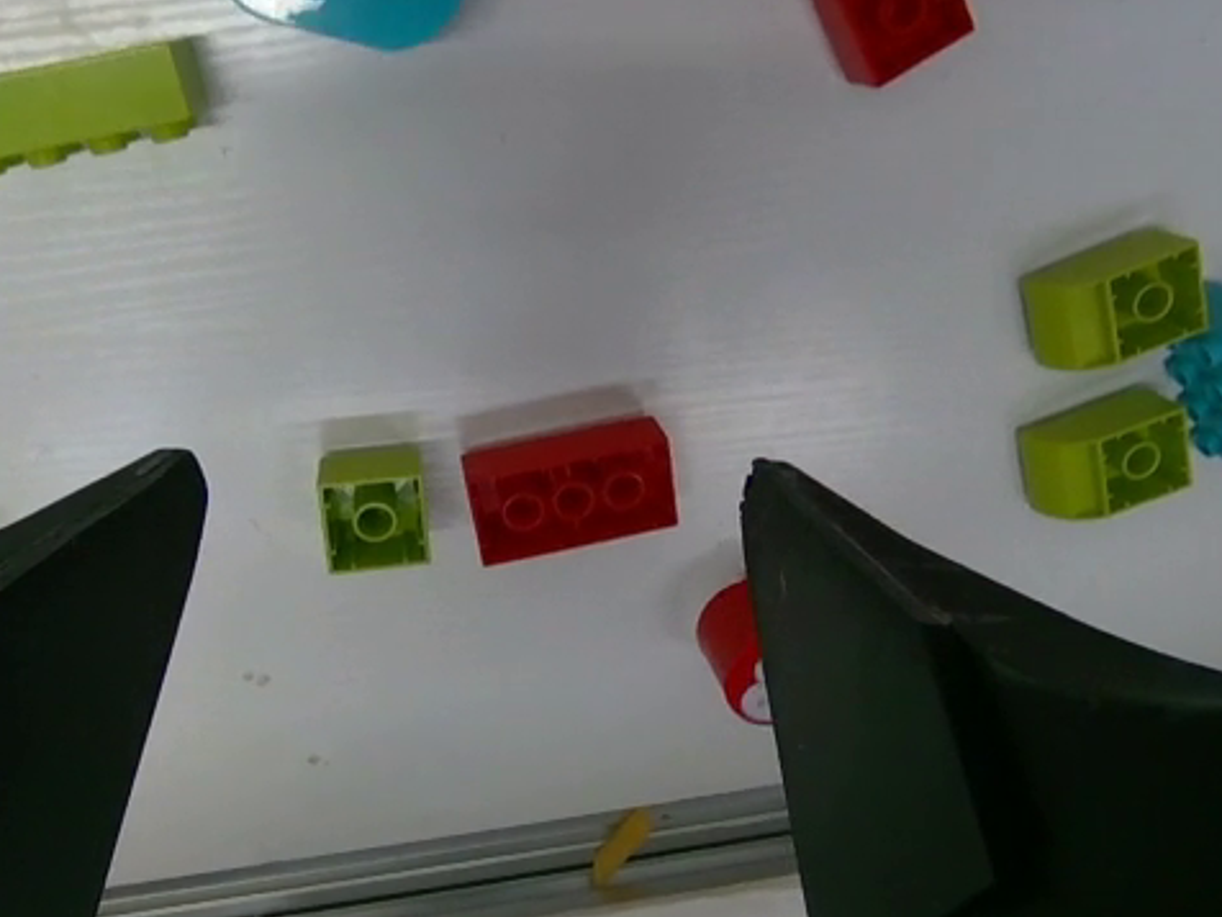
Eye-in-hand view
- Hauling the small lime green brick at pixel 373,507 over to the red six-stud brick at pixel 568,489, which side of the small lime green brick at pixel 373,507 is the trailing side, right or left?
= left
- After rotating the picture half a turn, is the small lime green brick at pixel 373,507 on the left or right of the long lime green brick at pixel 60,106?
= left
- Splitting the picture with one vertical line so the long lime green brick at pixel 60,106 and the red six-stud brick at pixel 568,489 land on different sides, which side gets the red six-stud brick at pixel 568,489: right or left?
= right
